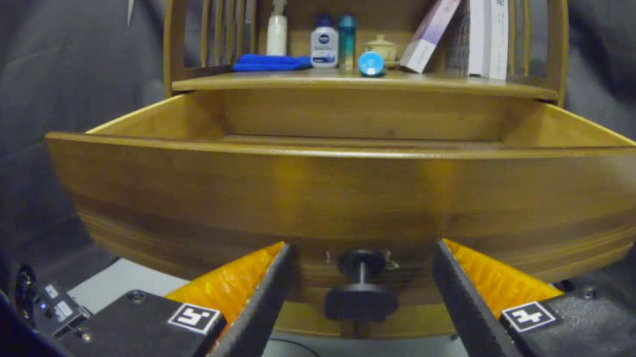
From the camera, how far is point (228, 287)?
107 mm

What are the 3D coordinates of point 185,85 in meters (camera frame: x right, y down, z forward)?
(-0.184, -0.132, 0.334)

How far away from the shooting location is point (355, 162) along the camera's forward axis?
12.2cm

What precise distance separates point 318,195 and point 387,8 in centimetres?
61.3

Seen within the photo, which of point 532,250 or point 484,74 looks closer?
point 532,250

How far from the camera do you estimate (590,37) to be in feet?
1.52

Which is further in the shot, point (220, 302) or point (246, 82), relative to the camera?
point (246, 82)

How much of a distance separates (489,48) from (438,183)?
44.0cm

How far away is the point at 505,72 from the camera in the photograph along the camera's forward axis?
0.39 meters

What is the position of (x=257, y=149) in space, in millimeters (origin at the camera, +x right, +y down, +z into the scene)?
(-28, -14, 128)

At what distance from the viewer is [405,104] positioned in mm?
401

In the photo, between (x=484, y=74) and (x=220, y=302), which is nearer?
(x=220, y=302)

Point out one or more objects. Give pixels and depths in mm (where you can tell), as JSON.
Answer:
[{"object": "knob", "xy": [361, 286]}, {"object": "countertop", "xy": [367, 84], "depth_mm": 302}]

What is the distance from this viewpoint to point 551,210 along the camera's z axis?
0.400 feet

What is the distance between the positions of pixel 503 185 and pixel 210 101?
1.347ft

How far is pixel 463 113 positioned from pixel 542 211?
0.32m

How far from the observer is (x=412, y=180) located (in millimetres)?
123

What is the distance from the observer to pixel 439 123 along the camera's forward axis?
40.9cm
